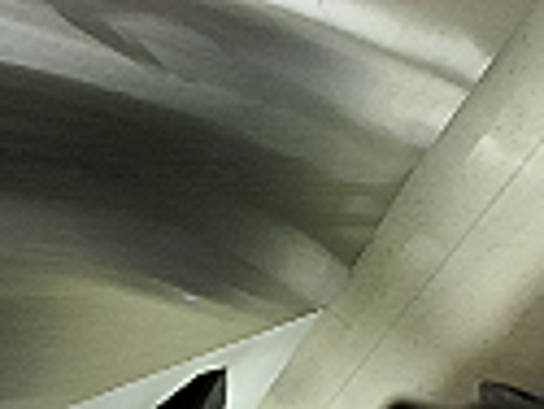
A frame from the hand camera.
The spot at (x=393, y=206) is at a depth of 741 millimeters.
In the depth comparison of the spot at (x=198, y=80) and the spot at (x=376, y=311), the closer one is the spot at (x=198, y=80).
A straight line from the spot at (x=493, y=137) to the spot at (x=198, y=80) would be 551 millimeters long.
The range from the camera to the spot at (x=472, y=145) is 647 millimeters.
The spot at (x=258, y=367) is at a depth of 767 millimeters.
